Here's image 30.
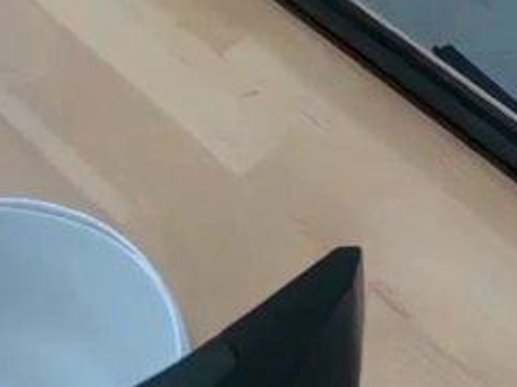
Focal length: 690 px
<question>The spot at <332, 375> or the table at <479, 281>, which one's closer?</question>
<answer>the spot at <332, 375></answer>
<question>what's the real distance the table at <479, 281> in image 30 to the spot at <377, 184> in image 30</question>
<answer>75 mm</answer>
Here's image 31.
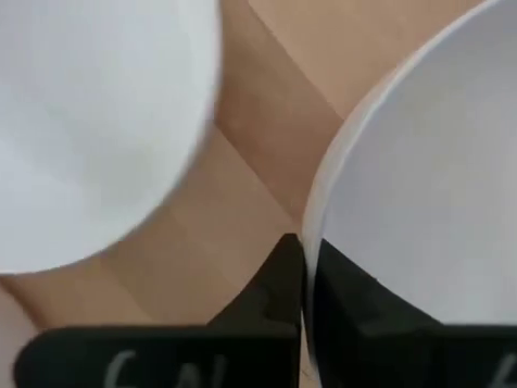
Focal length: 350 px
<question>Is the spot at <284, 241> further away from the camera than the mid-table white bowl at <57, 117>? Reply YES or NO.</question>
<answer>NO</answer>
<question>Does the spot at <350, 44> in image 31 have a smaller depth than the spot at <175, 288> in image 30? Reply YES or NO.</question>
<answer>YES</answer>
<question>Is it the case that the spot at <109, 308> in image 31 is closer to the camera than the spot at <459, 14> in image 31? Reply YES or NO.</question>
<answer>NO</answer>
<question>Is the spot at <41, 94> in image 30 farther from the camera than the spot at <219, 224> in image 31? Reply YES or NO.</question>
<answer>YES</answer>
